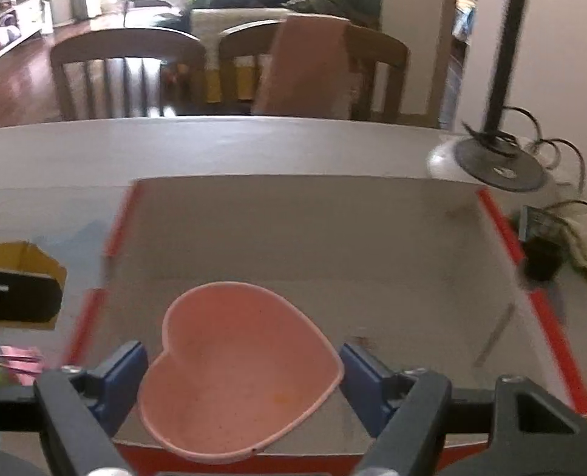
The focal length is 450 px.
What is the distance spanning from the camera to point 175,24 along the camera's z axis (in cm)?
209.3

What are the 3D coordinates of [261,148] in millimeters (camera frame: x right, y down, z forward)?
(-39, -113, 566)

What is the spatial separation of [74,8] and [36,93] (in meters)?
1.63

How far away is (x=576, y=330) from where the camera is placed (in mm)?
359

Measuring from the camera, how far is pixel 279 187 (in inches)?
13.16

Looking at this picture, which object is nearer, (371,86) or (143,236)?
(143,236)

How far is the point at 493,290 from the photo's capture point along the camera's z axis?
308mm

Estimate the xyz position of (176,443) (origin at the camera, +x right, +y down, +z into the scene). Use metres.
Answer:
(-0.032, 0.057, 0.114)

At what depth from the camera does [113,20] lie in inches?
147.63

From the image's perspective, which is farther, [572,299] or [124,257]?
[572,299]

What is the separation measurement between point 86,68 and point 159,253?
0.86m

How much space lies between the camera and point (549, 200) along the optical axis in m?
0.47

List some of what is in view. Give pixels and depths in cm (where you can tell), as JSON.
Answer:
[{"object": "desk lamp", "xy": [490, 158], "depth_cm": 51.4}, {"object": "yellow box", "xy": [11, 258]}, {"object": "pink heart-shaped bowl", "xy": [236, 370], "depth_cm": 13.8}]

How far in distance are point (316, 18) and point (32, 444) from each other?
0.96 metres

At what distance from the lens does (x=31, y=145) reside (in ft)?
1.89

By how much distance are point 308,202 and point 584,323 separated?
11.45 inches

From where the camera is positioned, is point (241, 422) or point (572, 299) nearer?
point (241, 422)

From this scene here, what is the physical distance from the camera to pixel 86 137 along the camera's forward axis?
0.59 metres
